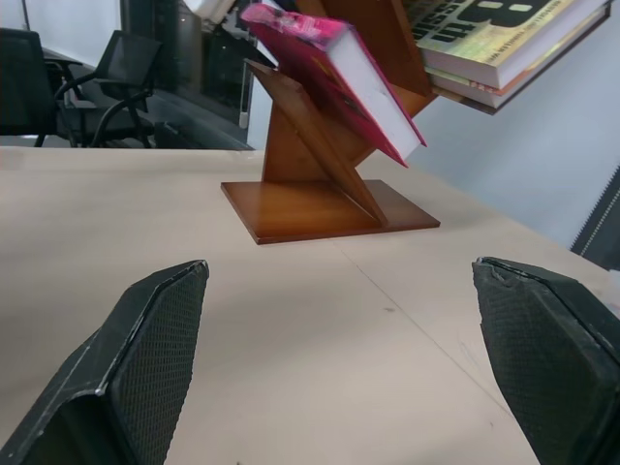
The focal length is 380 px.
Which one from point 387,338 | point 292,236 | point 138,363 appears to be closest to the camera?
point 138,363

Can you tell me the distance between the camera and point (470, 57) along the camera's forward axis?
360 millimetres

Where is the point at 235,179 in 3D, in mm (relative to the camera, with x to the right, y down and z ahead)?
(-102, -80, 589)

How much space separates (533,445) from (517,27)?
14.92 inches

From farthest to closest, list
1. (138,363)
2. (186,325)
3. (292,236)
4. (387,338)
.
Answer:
(292,236) → (387,338) → (186,325) → (138,363)

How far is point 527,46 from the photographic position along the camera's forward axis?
1.083 ft

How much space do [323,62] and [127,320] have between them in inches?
12.23

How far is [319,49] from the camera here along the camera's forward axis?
1.011 feet

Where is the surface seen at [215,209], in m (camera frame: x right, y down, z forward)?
(-0.112, -0.028, 0.493)

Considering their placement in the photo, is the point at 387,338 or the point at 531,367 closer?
the point at 531,367

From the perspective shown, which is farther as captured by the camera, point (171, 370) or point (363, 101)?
point (363, 101)

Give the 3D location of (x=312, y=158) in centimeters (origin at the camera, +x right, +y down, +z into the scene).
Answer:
(1.5, -11.2, 58.9)

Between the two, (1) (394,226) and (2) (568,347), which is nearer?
(2) (568,347)

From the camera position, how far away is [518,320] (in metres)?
0.079

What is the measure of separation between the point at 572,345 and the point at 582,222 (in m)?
0.833

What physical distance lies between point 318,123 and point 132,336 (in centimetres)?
37.8

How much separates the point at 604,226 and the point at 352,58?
0.672m

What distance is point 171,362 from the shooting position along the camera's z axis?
77 mm

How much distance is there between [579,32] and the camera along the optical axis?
13.70 inches

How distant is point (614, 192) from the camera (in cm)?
69.0

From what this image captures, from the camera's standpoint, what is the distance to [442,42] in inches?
15.61

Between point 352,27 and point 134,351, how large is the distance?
0.302m

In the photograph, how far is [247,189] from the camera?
0.545 metres
